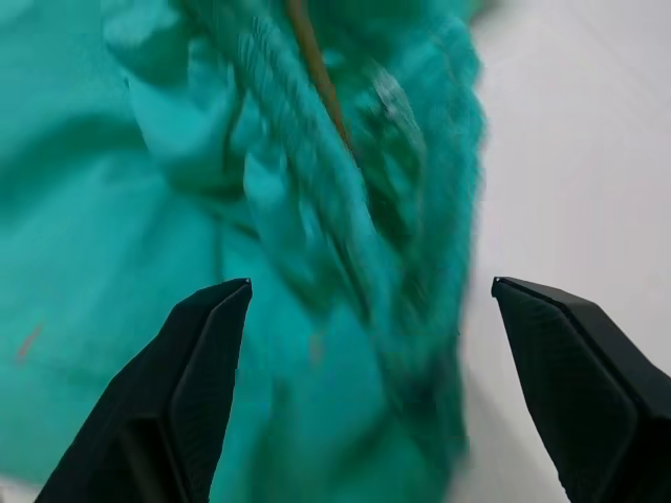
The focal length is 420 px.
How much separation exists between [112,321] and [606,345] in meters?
0.131

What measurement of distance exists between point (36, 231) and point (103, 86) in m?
0.055

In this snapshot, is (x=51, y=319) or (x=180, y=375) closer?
(x=180, y=375)

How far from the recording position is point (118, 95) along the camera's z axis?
0.142 metres

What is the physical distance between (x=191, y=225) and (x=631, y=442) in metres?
0.132

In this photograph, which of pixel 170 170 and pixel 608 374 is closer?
pixel 608 374

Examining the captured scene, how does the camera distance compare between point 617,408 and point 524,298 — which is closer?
point 617,408

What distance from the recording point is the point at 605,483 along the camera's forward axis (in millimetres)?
65

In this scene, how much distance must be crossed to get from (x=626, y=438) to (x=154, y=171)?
0.141 m

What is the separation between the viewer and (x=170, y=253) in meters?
0.142

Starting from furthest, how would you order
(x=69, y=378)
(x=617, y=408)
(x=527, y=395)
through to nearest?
(x=69, y=378) > (x=527, y=395) > (x=617, y=408)

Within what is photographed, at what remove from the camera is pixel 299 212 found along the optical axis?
0.437ft

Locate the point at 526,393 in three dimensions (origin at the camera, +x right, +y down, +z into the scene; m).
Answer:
(0.043, 0.031, 0.090)

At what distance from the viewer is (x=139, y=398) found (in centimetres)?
6.2

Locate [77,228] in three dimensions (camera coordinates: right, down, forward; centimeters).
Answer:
(-8.3, -0.7, 13.4)

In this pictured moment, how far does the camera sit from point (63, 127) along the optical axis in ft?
0.454

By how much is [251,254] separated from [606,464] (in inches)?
4.44

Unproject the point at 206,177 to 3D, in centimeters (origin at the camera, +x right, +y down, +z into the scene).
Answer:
(-4.2, -2.5, 13.8)

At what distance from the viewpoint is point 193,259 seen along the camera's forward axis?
144mm

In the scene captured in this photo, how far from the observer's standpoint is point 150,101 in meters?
0.135

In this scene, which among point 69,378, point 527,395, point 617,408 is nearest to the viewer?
point 617,408

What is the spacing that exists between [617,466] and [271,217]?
0.344 ft

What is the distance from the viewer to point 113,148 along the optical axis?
141 millimetres
